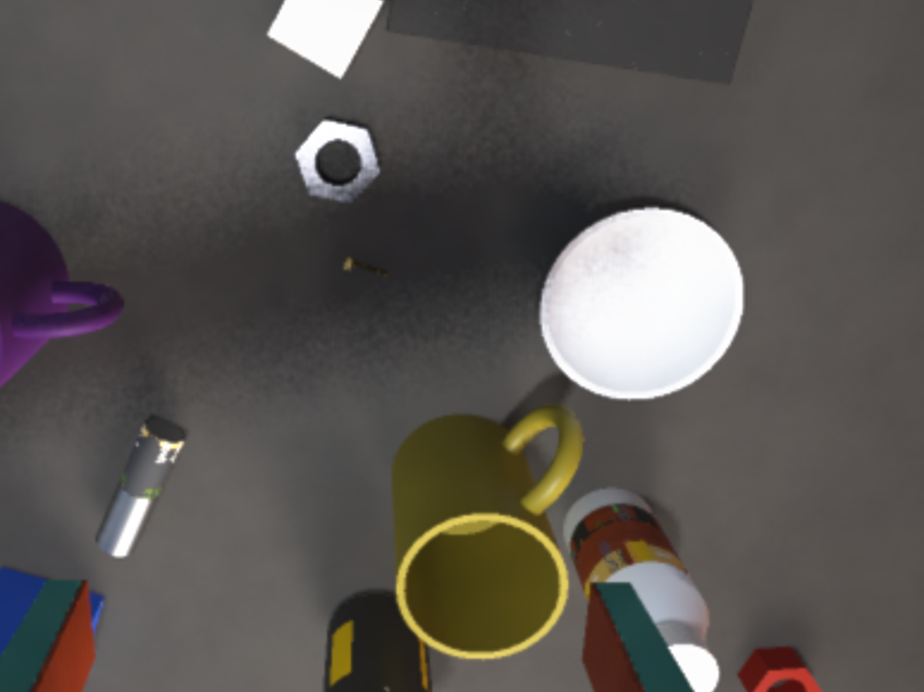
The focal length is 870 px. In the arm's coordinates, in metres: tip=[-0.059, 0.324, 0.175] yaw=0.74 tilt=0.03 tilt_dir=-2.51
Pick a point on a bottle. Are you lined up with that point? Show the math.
Bottle: pixel (645, 559)
Going straight down, the gripper lands at: (359, 243)
Error right in the picture: about 0.127 m
Error up in the picture: about -0.124 m
Picture right, in the arm's axes = (cos(yaw), sin(yaw)) = (cos(0.74), sin(0.74)) = (0.738, 0.674)
Picture up, in the arm's axes = (-sin(yaw), cos(yaw)) = (-0.674, 0.738)
Move = error right * picture right + error up * picture up = 0.127 * (0.738, 0.674) + (-0.124) * (-0.674, 0.738) = (0.177, -0.006) m
Goal = tip + move = (-0.059, 0.324) + (0.177, -0.006) = (0.118, 0.318) m
Length of the move = sqrt(0.177^2 + (-0.006)^2) = 0.177 m
Lined up (within 0.02 m)? 0.177 >= 0.02, so no
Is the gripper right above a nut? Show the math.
Nut: pixel (328, 184)
Going straight down, the gripper lands at: (359, 243)
Error right in the picture: about -0.013 m
Error up in the picture: about 0.030 m
Picture right, in the arm's axes = (cos(yaw), sin(yaw)) = (cos(0.74), sin(0.74)) = (0.738, 0.674)
Picture up, in the arm's axes = (-sin(yaw), cos(yaw)) = (-0.674, 0.738)
Move = error right * picture right + error up * picture up = -0.013 * (0.738, 0.674) + 0.030 * (-0.674, 0.738) = (-0.030, 0.013) m
Goal = tip + move = (-0.059, 0.324) + (-0.030, 0.013) = (-0.089, 0.337) m
Length of the move = sqrt((-0.030)^2 + 0.013^2) = 0.033 m
Lined up (within 0.02 m)? 0.033 >= 0.02, so no
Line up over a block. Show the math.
Block: pixel (325, 17)
Going straight down, the gripper lands at: (359, 243)
Error right in the picture: about -0.014 m
Error up in the picture: about 0.099 m
Picture right, in the arm's axes = (cos(yaw), sin(yaw)) = (cos(0.74), sin(0.74)) = (0.738, 0.674)
Picture up, in the arm's axes = (-sin(yaw), cos(yaw)) = (-0.674, 0.738)
Move = error right * picture right + error up * picture up = -0.014 * (0.738, 0.674) + 0.099 * (-0.674, 0.738) = (-0.077, 0.064) m
Goal = tip + move = (-0.059, 0.324) + (-0.077, 0.064) = (-0.136, 0.388) m
Length of the move = sqrt((-0.077)^2 + 0.064^2) = 0.100 m
Lined up before the move (within 0.02 m)? 0.100 >= 0.02, so no
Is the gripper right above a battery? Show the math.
Battery: pixel (139, 487)
Going straight down, the gripper lands at: (359, 243)
Error right in the picture: about -0.104 m
Error up in the picture: about -0.118 m
Picture right, in the arm's axes = (cos(yaw), sin(yaw)) = (cos(0.74), sin(0.74)) = (0.738, 0.674)
Picture up, in the arm's axes = (-sin(yaw), cos(yaw)) = (-0.674, 0.738)
Move = error right * picture right + error up * picture up = -0.104 * (0.738, 0.674) + (-0.118) * (-0.674, 0.738) = (0.003, -0.157) m
Goal = tip + move = (-0.059, 0.324) + (0.003, -0.157) = (-0.056, 0.167) m
Length of the move = sqrt(0.003^2 + (-0.157)^2) = 0.157 m
Lined up (within 0.02 m)? 0.157 >= 0.02, so no
